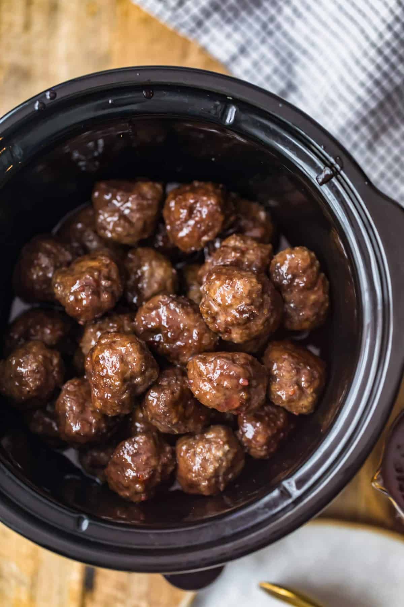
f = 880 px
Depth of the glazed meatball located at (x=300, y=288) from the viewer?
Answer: 41.2 centimeters.
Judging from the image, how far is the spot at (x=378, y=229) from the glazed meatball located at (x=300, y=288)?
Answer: 4.7 centimeters or so.
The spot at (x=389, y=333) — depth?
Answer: That's 38.4 centimeters.
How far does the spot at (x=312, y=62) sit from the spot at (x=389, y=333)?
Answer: Roughly 19.6 centimeters in a straight line.
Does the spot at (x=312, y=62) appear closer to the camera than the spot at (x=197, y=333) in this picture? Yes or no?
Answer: no
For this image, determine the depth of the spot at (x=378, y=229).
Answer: About 38.7 centimeters from the camera.
